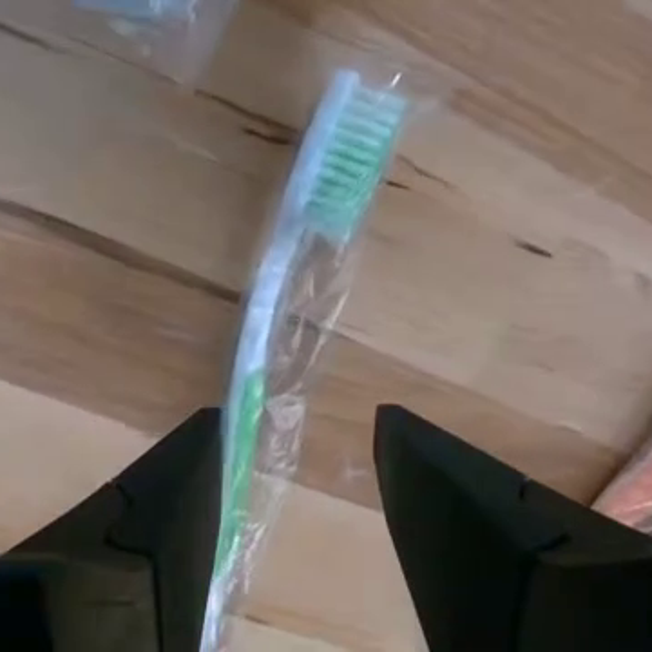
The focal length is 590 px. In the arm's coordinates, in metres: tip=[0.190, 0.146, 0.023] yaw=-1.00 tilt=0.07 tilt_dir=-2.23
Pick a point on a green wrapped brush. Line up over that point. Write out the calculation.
Green wrapped brush: at (285, 335)
Spot straight below the gripper: (293, 340)
Gap right in the picture: about -0.002 m
Gap up in the picture: about 0.001 m
Picture right, in the arm's axes = (cos(yaw), sin(yaw)) = (cos(-1.00), sin(-1.00)) = (0.540, -0.841)
Picture up, in the arm's axes = (-sin(yaw), cos(yaw)) = (0.841, 0.540)
Move = gap right * picture right + gap up * picture up = -0.002 * (0.540, -0.841) + 0.001 * (0.841, 0.540) = (0.000, 0.002) m
New position = tip + move = (0.190, 0.146) + (0.000, 0.002) = (0.190, 0.148) m
Distance to move = sqrt(0.000^2 + 0.002^2) = 0.002 m
Already lined up (within 0.02 m)? 0.002 < 0.02, so yes
